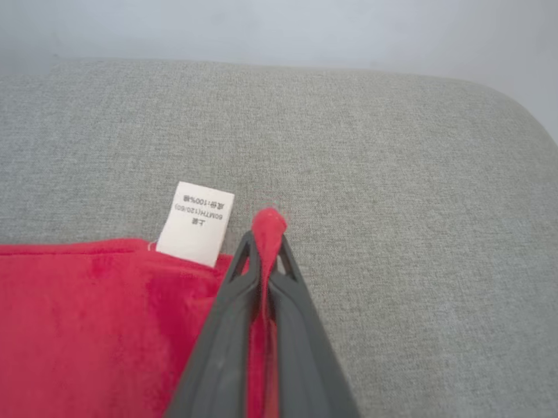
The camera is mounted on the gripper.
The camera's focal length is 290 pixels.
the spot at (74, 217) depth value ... 14 centimeters
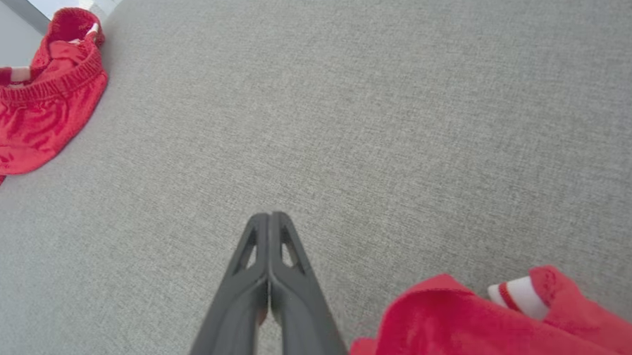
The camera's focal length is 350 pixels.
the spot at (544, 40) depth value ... 19 centimeters
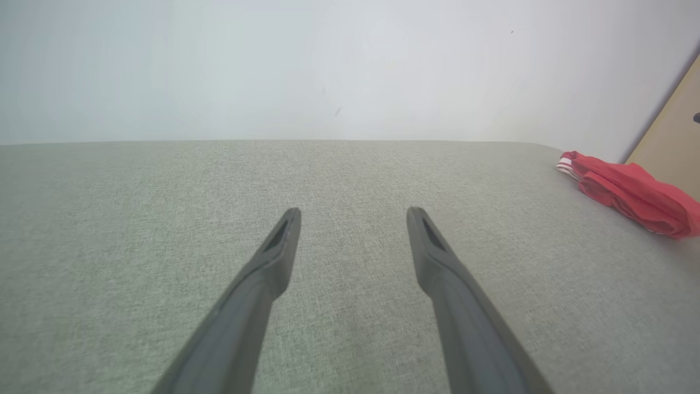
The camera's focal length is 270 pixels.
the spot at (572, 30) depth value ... 60 centimeters
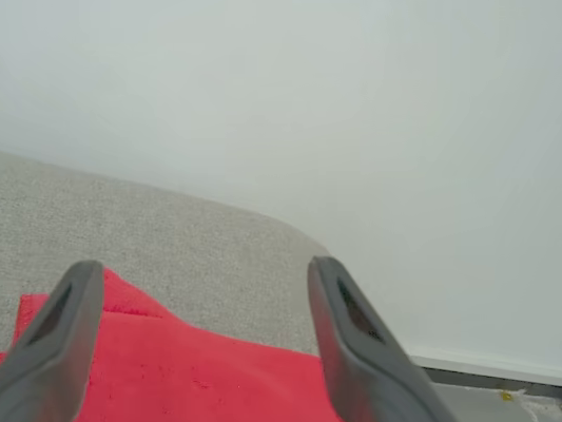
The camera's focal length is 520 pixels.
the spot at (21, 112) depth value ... 47 centimeters
